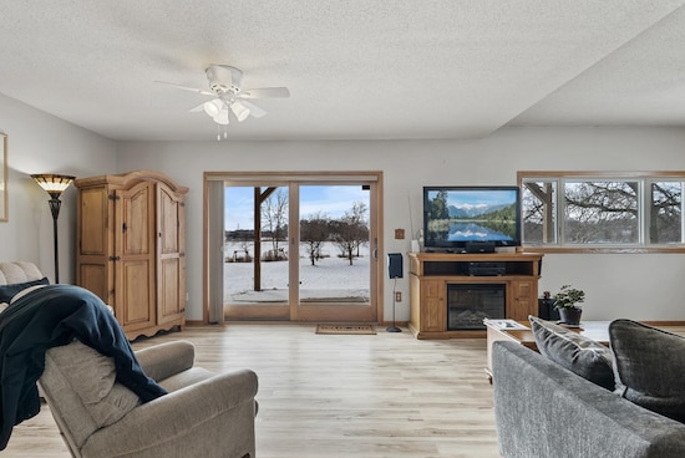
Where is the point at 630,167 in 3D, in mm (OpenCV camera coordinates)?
(3723, -794, 5307)

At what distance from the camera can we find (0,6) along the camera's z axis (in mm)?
2091

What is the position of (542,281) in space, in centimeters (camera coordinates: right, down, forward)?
(258, 69, 525)

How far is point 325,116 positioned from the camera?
421cm

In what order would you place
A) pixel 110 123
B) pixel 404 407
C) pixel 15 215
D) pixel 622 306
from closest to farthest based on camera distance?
1. pixel 404 407
2. pixel 15 215
3. pixel 110 123
4. pixel 622 306

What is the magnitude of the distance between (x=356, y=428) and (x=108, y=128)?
4.30m

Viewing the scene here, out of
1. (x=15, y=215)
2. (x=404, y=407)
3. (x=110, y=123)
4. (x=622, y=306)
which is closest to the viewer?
(x=404, y=407)

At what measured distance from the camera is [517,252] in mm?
5231

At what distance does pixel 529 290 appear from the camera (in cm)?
474

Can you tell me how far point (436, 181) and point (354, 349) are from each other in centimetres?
250

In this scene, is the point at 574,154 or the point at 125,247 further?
the point at 574,154

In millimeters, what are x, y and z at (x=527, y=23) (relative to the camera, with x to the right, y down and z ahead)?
(1059, -1182, 2349)

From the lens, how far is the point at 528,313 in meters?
4.73

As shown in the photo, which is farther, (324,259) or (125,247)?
(324,259)

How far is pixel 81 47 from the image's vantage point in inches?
101

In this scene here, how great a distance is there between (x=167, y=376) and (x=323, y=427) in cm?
100

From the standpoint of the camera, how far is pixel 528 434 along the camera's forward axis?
163 centimetres

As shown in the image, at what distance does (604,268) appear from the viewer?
5.24 meters

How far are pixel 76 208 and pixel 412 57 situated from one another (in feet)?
12.9

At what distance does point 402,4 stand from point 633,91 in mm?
3096

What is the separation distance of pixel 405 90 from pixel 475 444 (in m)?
2.69

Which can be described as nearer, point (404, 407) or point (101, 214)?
point (404, 407)

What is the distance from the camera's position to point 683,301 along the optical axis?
5.25 meters
